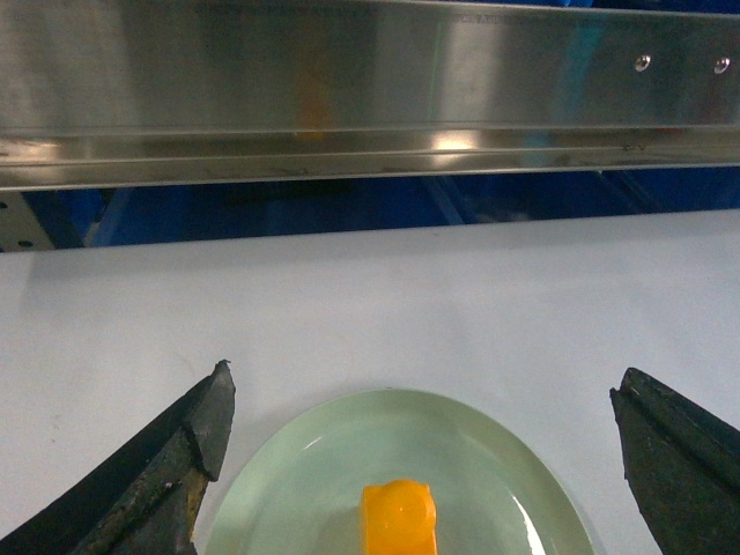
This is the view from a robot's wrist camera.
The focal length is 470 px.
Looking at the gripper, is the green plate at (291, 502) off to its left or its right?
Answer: left
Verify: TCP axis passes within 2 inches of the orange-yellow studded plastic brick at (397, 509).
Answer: nope
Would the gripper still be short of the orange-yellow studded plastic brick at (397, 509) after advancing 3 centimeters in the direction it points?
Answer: yep
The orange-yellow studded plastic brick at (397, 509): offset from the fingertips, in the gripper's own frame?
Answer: left: 0.1 centimeters, down: 10.6 centimeters, forward: 4.3 centimeters
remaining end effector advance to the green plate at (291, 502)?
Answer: 7.2 centimeters
